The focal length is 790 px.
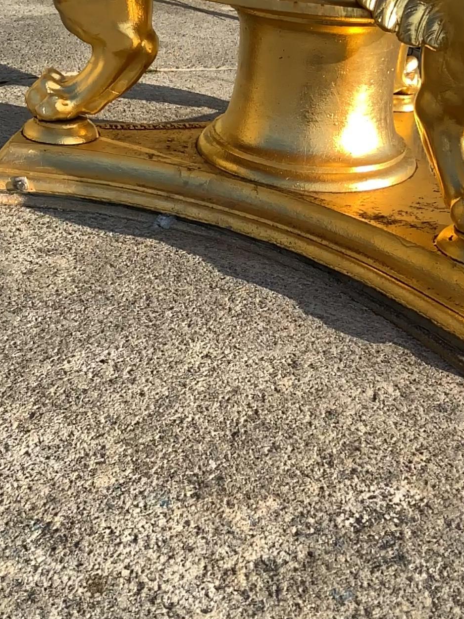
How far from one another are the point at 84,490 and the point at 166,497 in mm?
65

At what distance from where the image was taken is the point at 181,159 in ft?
3.55

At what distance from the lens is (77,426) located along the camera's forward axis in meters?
0.69

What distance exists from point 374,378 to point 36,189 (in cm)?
57

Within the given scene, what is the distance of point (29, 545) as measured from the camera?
58cm

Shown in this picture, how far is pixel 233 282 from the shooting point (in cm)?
93

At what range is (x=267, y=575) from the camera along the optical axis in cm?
57

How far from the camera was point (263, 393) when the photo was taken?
2.46ft

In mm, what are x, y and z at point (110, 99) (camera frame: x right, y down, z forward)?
(-173, -299, 1116)

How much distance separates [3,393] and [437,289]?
463 mm

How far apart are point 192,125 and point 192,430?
2.44ft

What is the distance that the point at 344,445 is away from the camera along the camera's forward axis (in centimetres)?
70

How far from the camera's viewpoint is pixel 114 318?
85 centimetres

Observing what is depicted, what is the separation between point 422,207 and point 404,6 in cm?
28

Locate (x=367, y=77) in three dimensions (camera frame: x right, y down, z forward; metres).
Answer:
(0.18, -0.30, 1.01)

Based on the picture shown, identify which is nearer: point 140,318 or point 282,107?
point 140,318

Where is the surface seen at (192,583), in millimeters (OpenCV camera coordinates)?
(-27, 191, 558)

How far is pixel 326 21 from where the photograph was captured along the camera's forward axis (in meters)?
0.95

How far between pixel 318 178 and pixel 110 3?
1.17 ft
